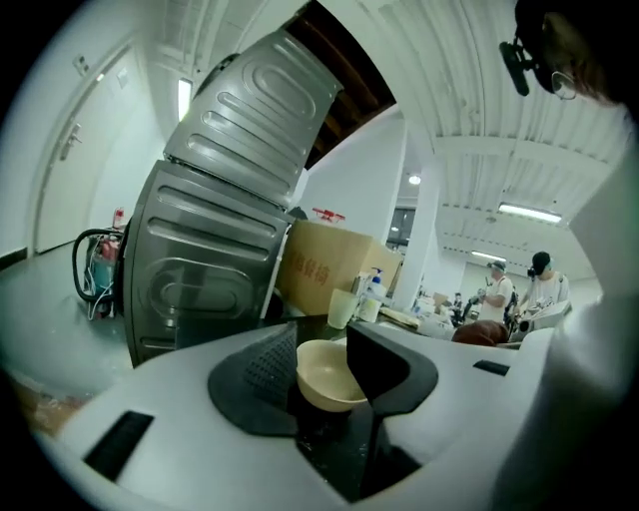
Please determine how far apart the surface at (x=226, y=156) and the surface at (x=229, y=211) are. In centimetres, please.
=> ~17.9 cm
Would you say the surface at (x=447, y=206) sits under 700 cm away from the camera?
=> yes
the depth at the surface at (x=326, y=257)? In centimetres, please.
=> ~70.1 cm
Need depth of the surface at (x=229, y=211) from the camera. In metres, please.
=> ~0.440 m
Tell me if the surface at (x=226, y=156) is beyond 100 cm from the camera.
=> no
